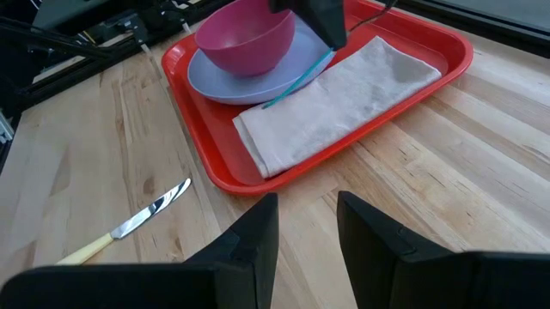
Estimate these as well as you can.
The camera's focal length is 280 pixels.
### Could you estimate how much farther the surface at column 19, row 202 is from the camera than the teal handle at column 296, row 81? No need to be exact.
approximately 0.06 metres

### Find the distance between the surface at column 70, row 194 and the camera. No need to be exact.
approximately 0.40 metres

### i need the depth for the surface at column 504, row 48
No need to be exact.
approximately 0.34 metres

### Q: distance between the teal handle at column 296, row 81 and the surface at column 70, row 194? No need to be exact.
approximately 0.36 metres

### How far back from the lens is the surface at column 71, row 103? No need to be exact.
approximately 0.60 metres

